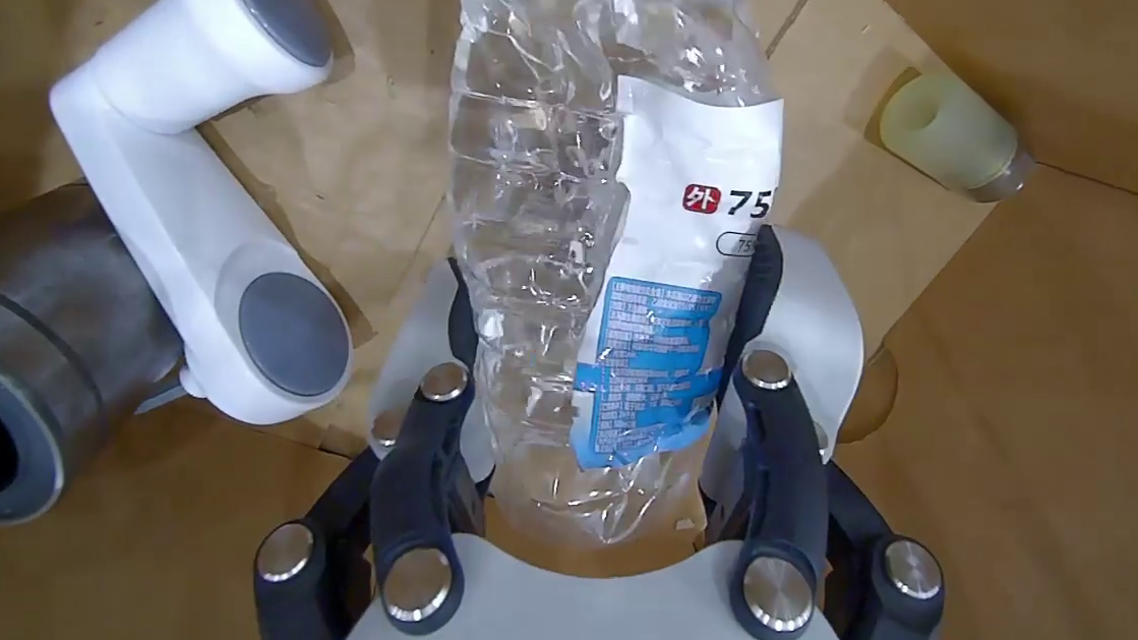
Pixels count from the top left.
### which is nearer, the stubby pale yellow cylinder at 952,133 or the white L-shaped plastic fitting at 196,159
Between the stubby pale yellow cylinder at 952,133 and the white L-shaped plastic fitting at 196,159, the one that comes first in depth is the white L-shaped plastic fitting.

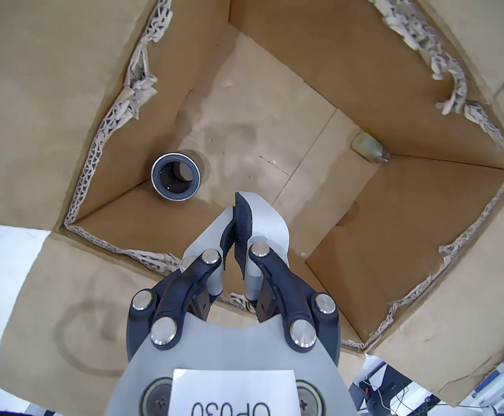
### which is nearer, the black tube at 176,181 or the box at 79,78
Between the black tube at 176,181 and the box at 79,78, the one that comes first in depth is the box.

